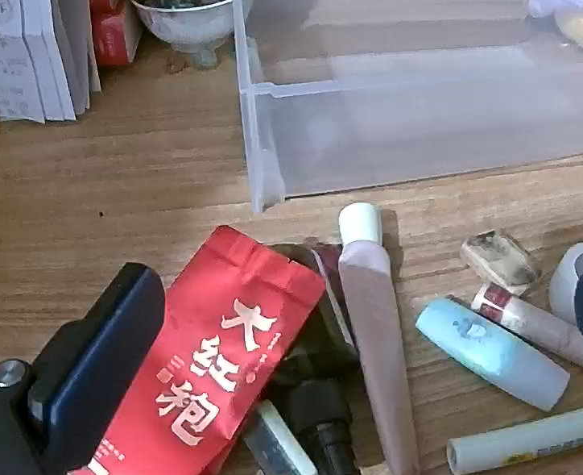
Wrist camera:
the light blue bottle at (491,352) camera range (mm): 193
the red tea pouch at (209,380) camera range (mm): 170
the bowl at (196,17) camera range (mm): 331
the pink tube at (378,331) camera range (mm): 202
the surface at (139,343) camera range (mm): 103
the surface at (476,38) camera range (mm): 374
